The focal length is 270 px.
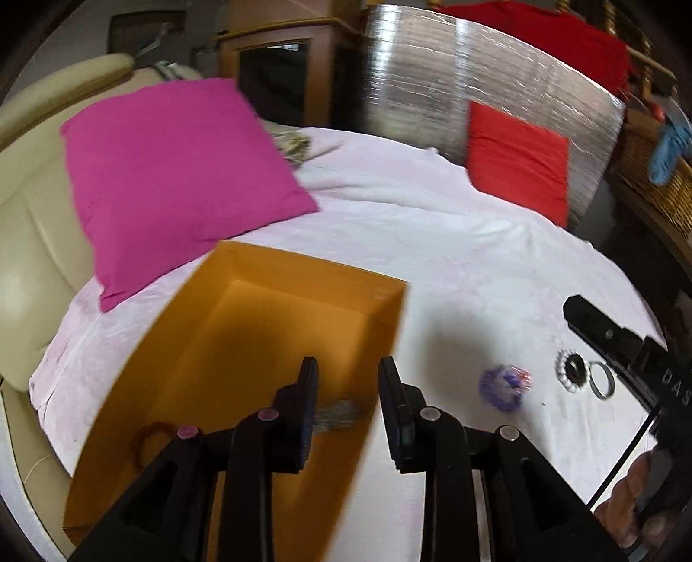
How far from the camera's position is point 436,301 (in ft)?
1.008

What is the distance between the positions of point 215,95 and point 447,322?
1.725 ft

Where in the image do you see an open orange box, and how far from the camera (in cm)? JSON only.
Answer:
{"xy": [242, 346], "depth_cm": 24.4}

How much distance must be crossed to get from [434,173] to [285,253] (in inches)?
17.26

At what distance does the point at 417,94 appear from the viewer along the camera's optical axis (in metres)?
0.715

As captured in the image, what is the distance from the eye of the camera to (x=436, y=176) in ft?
1.701

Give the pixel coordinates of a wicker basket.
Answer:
(639, 160)

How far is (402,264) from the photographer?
350mm

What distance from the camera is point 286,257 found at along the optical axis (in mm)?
250

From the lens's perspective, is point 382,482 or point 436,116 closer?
point 382,482

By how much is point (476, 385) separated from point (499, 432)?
0.644 feet

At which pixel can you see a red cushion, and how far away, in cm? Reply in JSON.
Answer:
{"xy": [519, 159], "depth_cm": 62.4}

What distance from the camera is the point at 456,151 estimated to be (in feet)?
2.685

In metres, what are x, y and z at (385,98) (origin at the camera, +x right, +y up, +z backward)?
(0.147, 0.724, -0.764)

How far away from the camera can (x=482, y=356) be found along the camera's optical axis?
0.257 m

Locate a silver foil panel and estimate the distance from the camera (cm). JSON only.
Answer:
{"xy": [454, 87], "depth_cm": 64.6}

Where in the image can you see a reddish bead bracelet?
(149, 437)

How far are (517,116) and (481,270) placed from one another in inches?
30.27

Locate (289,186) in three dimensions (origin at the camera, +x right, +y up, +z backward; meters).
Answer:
(-0.094, 0.185, -0.413)

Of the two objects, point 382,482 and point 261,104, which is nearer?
point 382,482

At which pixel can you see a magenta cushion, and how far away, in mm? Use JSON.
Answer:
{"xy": [172, 182], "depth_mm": 280}

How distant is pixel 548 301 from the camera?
323mm

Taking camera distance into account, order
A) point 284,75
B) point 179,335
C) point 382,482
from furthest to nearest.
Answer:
1. point 284,75
2. point 179,335
3. point 382,482
